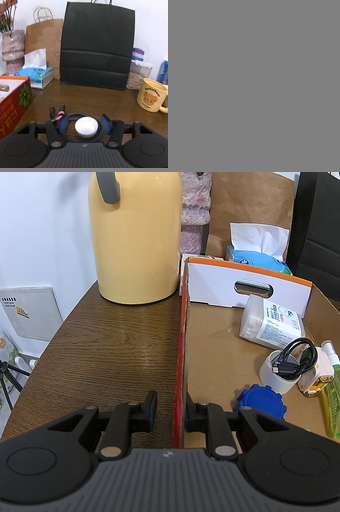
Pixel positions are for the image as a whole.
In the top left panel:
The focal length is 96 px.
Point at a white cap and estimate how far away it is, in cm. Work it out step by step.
Location: (86, 127)
Edges: (74, 127), (97, 127)
Apparent size = 97 - 74 = 23 px
Physical size: about 4.0 cm
Distance from the camera = focal length * physical size / apparent size = 96 * 4.0 / 23 = 16.7 cm
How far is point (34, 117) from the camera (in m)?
0.193
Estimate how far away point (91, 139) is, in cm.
16.0
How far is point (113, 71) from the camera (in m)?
0.330
